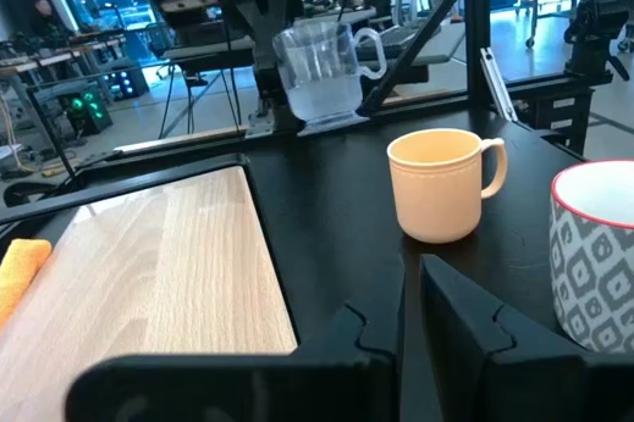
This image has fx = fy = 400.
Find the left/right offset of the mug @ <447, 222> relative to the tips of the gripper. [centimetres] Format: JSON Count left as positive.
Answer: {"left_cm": -5.5}
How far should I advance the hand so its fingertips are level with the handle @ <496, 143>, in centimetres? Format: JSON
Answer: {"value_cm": 27.6}
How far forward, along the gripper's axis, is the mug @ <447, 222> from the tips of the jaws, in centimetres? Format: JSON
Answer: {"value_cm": 23.9}
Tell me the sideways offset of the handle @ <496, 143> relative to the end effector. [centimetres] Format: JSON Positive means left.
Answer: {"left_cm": -10.3}
